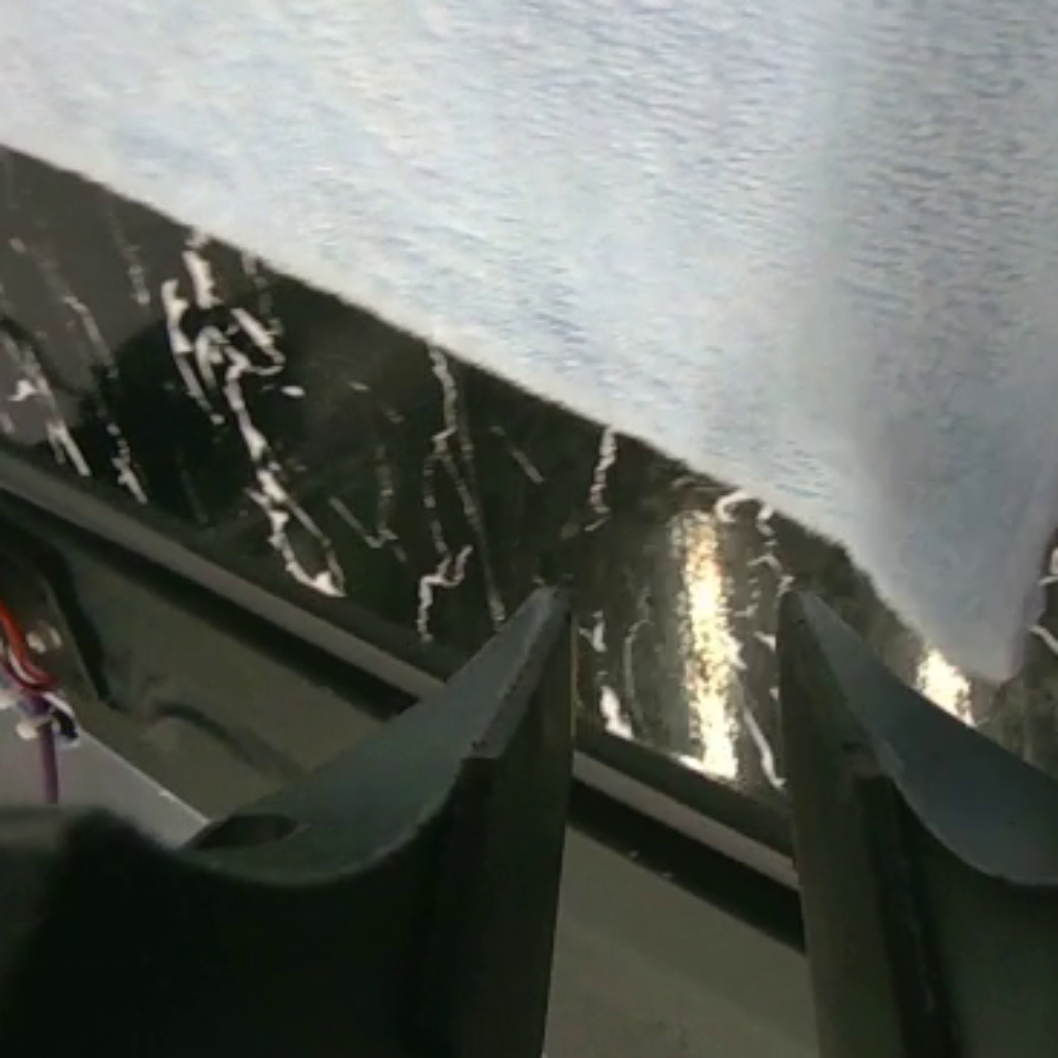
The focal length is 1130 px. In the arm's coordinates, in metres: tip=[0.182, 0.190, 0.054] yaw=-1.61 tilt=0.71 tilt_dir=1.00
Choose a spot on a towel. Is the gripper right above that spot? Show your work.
Towel: pixel (771, 110)
Where the gripper would land: (838, 481)
Error right in the picture ≈ -0.013 m
Error up in the picture ≈ 0.057 m
Picture right, in the arm's axes = (cos(yaw), sin(yaw)) = (cos(-1.61), sin(-1.61)) = (-0.039, -0.999)
Picture up, in the arm's axes = (-sin(yaw), cos(yaw)) = (0.999, -0.039)
Move = error right × picture right + error up × picture up = -0.013 × (-0.039, -0.999) + 0.057 × (0.999, -0.039) = (0.057, 0.011) m
Goal = tip + move = (0.182, 0.190) + (0.057, 0.011) = (0.239, 0.201) m
Length of the move = √(0.057² + 0.011²) = 0.058 m
Lined up (within 0.02 m)? 0.058 ≥ 0.02, so no
